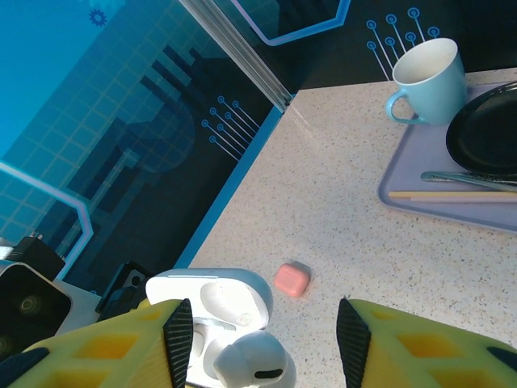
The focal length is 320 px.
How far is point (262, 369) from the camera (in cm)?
10.4
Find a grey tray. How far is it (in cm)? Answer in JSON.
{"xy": [421, 153], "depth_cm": 47.7}
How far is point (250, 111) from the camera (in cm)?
84.1
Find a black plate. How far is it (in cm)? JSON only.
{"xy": [481, 133], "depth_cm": 41.7}
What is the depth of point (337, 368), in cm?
39.8
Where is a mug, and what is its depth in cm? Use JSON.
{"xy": [428, 85], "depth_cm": 41.2}
